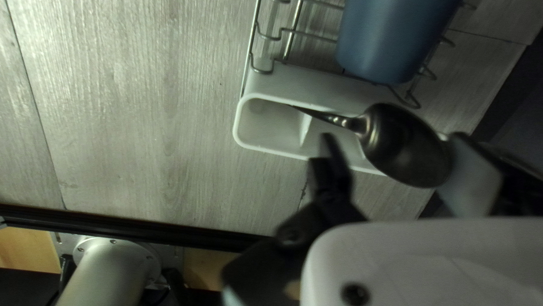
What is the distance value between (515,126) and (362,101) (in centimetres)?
22.3

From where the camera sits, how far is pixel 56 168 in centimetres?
37.1

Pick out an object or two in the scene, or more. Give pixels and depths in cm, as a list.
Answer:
- holder (242,126): 21.9 cm

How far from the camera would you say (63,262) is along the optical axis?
0.46 meters

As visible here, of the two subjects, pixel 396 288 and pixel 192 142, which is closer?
pixel 396 288

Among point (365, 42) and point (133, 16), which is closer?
point (365, 42)

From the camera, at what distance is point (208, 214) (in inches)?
16.26

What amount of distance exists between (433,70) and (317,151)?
163 mm

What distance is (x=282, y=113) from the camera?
0.25 metres

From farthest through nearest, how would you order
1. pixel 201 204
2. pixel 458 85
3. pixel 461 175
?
pixel 201 204
pixel 458 85
pixel 461 175

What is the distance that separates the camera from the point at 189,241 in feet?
1.39

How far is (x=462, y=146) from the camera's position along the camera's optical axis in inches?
5.59

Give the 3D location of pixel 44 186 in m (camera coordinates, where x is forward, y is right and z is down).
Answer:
(0.388, -0.285, 0.044)

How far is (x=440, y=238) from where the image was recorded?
0.08 m

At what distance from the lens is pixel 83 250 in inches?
17.33

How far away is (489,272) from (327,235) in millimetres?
37

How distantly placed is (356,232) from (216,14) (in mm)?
244

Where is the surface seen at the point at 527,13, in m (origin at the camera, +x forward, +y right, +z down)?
(0.265, 0.225, -0.120)
